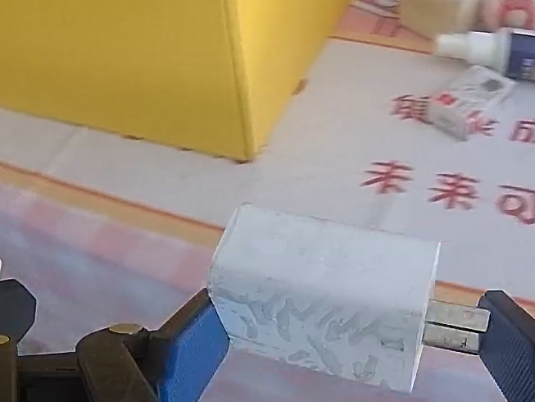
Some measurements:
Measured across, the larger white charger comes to 4.6 centimeters.
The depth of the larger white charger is 12.0 centimeters.
